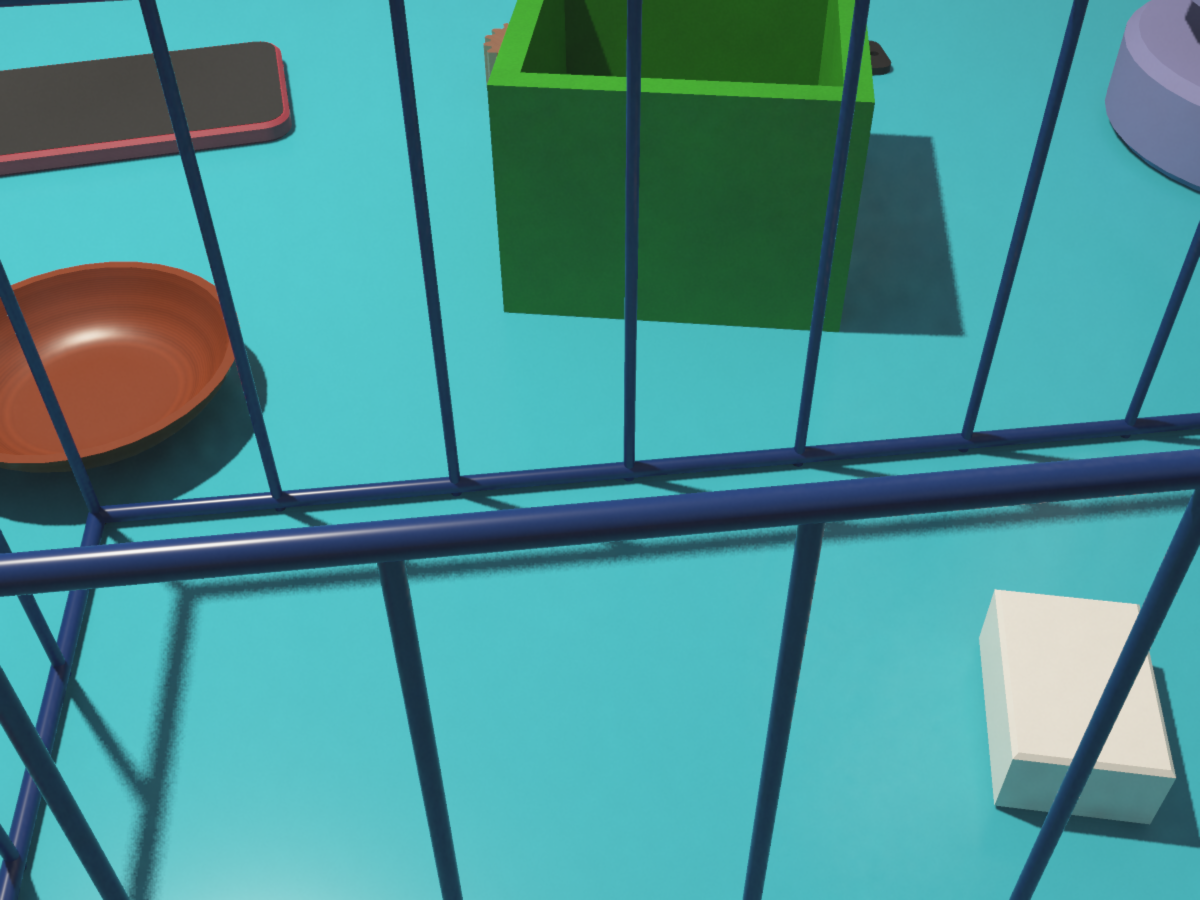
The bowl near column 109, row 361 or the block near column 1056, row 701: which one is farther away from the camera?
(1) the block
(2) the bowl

2

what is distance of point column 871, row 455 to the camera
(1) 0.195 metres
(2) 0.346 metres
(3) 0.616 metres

2

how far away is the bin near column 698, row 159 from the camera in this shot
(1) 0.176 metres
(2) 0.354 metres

2

